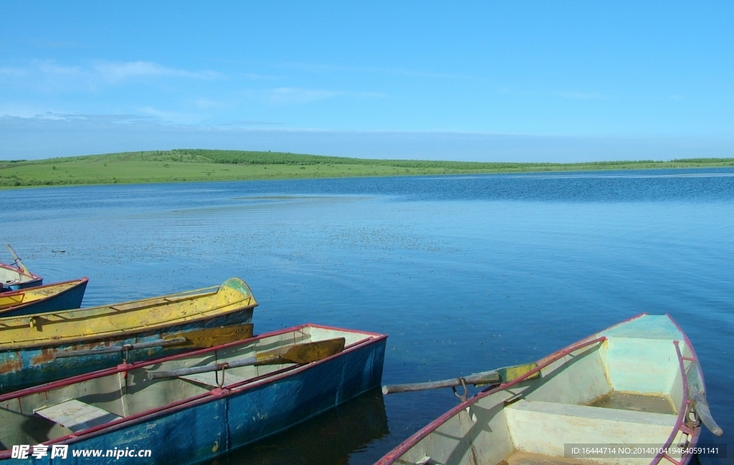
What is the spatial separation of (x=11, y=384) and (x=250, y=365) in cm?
424

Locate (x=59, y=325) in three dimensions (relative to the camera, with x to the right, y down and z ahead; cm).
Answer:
(-600, 182, 1245)

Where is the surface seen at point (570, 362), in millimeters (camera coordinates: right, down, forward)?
(2835, 1810, 8891)

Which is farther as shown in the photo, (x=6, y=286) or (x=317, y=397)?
(x=6, y=286)

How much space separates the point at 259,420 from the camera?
890 centimetres

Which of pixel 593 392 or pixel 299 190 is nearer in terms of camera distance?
pixel 593 392

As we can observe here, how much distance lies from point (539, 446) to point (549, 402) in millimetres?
905

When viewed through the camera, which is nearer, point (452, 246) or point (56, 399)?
point (56, 399)

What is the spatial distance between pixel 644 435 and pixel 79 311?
34.6 ft

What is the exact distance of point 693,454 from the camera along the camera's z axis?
279 inches

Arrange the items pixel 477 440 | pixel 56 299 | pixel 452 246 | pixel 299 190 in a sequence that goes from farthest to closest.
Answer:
pixel 299 190
pixel 452 246
pixel 56 299
pixel 477 440

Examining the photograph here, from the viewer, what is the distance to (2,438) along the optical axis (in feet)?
25.7

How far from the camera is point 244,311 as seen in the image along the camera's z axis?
1296 cm

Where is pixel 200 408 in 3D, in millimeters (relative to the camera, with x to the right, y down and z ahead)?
(-2123, 2237, 8117)

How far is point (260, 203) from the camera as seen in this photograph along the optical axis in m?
52.6

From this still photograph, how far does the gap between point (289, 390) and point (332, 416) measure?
3.50 feet

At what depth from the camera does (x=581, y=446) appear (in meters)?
7.14

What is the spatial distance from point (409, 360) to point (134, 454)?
5.63m

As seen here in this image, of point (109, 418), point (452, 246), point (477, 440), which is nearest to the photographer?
point (477, 440)

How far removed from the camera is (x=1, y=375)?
1073 cm

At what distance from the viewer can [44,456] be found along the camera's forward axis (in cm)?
668

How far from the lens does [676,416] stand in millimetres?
7379

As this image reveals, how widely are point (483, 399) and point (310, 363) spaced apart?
10.5ft
